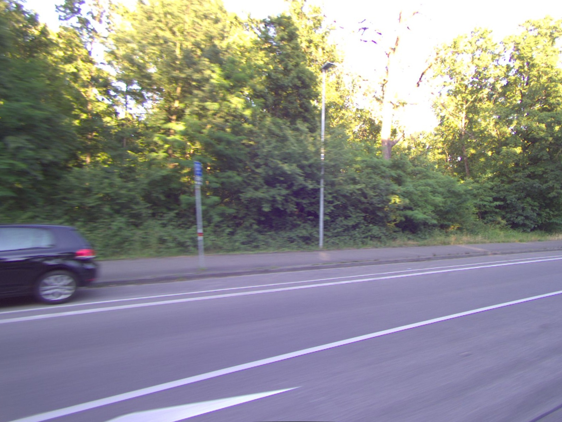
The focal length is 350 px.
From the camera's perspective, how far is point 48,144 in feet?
46.0

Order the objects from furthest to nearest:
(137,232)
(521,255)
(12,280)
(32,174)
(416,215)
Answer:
(416,215) > (521,255) > (137,232) > (32,174) > (12,280)

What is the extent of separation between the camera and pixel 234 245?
14.8 meters

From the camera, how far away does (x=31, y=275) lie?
660 centimetres

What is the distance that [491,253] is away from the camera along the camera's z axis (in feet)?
56.2

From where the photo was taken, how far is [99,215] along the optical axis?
1352 centimetres

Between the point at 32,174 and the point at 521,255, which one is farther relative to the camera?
the point at 521,255

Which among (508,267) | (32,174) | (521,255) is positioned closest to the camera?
(508,267)

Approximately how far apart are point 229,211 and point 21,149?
7626mm

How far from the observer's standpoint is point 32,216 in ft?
41.3

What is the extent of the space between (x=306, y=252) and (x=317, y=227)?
245cm

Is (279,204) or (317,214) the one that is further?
(317,214)

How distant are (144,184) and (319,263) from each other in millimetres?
7839

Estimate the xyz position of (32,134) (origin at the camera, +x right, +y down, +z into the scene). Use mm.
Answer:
(-8841, -2610, 12818)

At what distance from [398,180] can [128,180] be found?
53.5 ft

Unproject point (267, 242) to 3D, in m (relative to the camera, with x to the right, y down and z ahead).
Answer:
(-0.61, 1.39, 15.94)

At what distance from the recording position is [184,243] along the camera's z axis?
1359 centimetres

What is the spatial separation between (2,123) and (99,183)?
3.31 m

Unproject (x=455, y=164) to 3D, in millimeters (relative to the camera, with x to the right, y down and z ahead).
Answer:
(19186, -4953, 37243)

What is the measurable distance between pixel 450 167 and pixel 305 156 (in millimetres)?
27940

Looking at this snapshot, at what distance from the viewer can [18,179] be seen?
461 inches

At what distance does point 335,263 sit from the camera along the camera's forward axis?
40.6 ft
